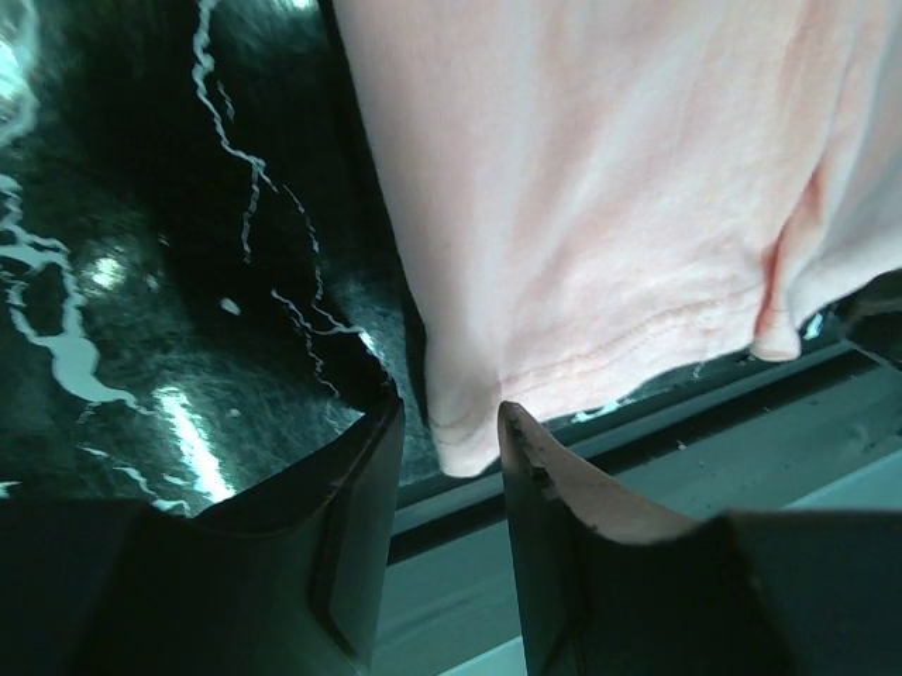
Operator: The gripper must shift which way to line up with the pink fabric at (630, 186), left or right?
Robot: right
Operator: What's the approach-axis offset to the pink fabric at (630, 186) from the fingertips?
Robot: 36 mm
